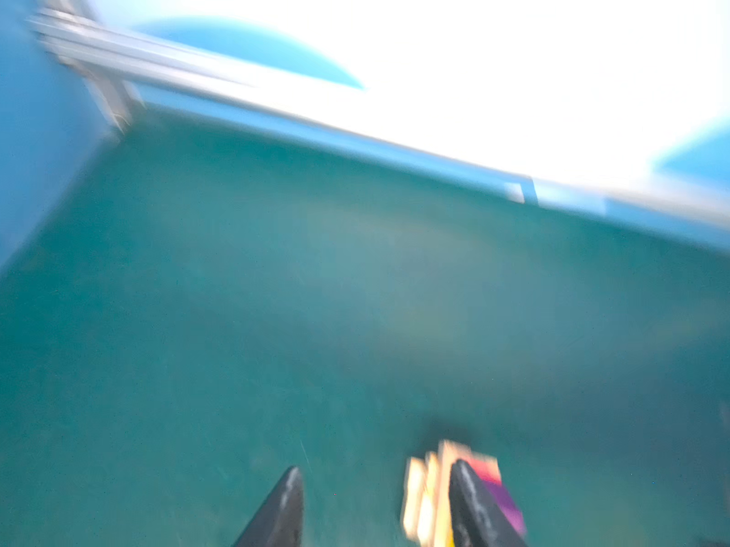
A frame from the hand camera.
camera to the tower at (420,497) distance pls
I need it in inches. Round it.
10 in.
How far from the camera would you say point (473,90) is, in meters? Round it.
Close to 0.40 m.
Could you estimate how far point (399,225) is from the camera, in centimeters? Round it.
Close to 43 cm.
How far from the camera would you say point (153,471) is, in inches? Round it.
About 10 in.
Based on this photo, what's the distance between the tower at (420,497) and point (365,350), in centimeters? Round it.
Close to 14 cm.
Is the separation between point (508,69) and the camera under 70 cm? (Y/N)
Y
